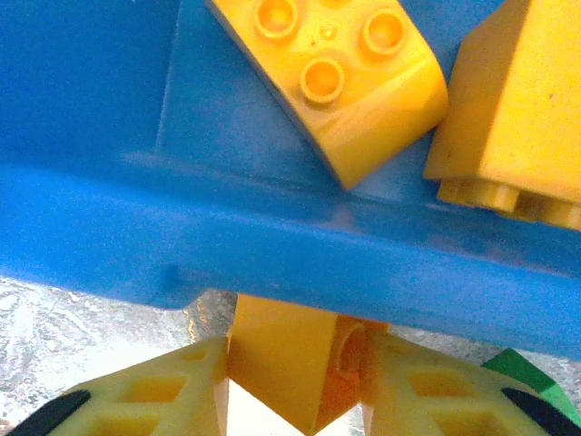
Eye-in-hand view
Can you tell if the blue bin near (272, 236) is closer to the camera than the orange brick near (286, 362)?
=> yes
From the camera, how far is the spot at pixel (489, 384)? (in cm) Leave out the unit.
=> 6.4
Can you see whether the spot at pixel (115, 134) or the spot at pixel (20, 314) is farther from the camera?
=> spot at pixel (20, 314)
